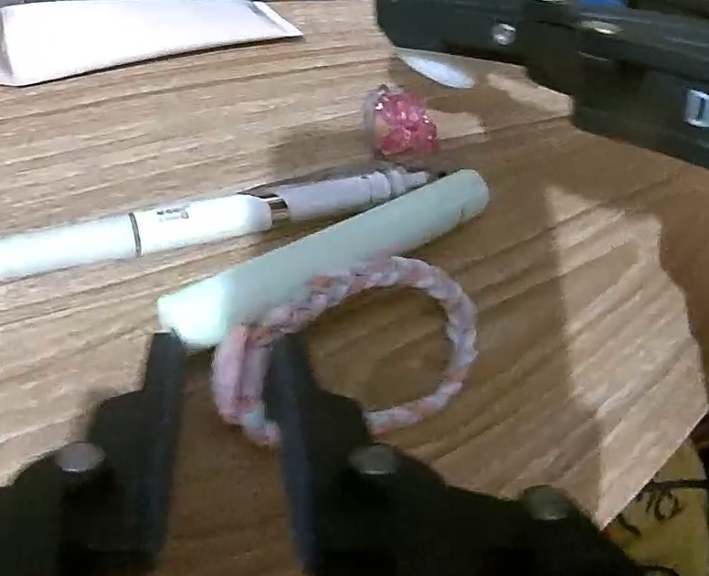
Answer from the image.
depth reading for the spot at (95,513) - 3 inches.
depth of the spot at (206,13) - 7 inches.
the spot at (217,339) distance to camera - 5 inches.
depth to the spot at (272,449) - 5 inches.
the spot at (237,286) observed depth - 5 inches.
